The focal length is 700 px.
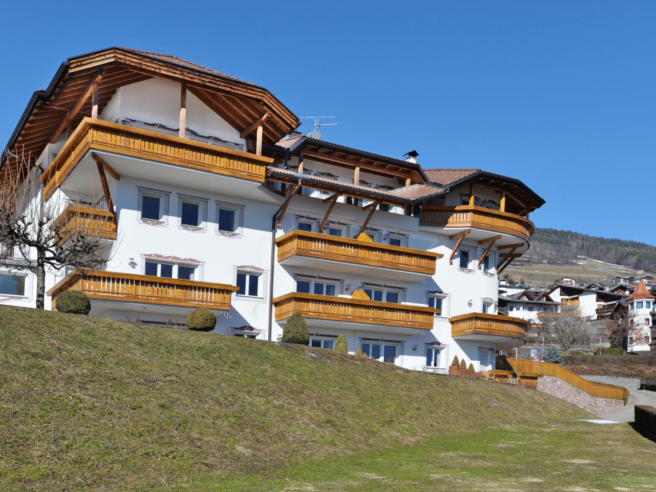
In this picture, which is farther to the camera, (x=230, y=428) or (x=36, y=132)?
(x=36, y=132)

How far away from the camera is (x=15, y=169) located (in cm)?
4266

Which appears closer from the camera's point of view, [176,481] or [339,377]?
[176,481]

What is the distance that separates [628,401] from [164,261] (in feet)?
115

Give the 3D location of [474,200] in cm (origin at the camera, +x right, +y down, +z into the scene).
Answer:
(1032, -321, 4922)

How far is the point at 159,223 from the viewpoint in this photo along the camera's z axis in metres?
36.2

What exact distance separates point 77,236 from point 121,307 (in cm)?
507

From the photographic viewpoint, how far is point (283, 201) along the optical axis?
40.5 m

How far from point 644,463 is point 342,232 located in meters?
25.9

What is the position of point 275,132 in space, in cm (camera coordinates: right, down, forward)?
(-300, -649, 3994)

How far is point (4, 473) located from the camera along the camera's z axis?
14.3 m

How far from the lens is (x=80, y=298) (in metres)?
27.3

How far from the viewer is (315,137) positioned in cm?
4612

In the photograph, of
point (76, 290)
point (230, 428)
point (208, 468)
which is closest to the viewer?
point (208, 468)

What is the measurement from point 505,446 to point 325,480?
10.3 metres

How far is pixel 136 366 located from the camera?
2241 cm

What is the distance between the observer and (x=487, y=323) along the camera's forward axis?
151ft

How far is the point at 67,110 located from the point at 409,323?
74.3 ft

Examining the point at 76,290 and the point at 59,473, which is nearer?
the point at 59,473

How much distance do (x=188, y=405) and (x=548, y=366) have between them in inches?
1267

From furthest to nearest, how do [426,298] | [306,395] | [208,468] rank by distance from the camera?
[426,298]
[306,395]
[208,468]

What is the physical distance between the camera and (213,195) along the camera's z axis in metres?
38.2

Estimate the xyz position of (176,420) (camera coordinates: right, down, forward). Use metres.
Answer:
(-4.30, 4.92, 19.81)
